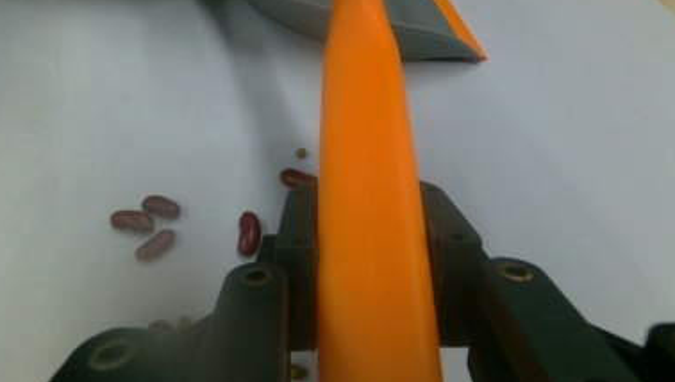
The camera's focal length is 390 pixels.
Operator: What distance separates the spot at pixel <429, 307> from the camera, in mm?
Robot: Its depth is about 71 mm.
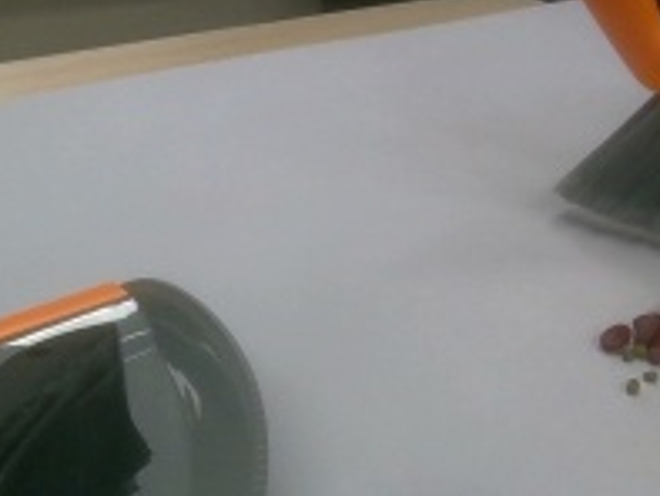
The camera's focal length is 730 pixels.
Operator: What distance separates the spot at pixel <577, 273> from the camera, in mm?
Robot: Its depth is about 293 mm.
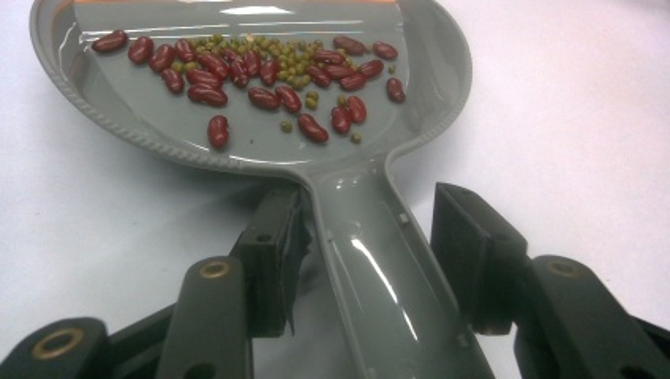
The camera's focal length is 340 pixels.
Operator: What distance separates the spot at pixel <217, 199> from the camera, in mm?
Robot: Its depth is about 130 mm.
